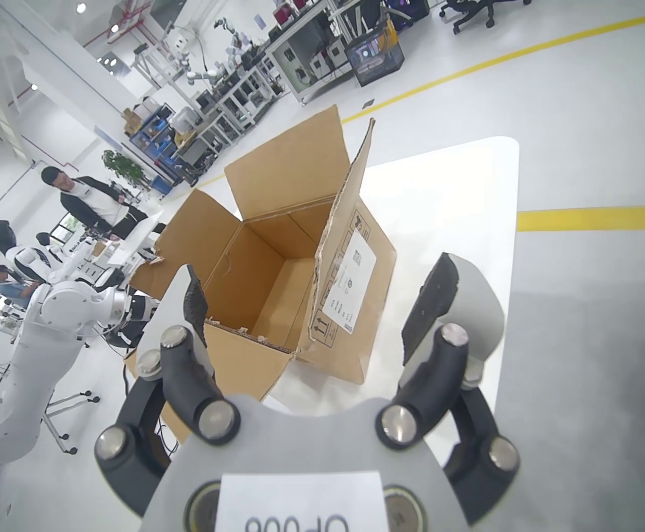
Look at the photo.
direct distance the box at <262, 262>–the spot at pixel <67, 301>: 36.5 centimetres
the box at <262, 262> z distance from camera: 58.2 centimetres
greater camera distance (the spot at pixel <379, 238>, the spot at pixel <104, 382>): the spot at pixel <104, 382>
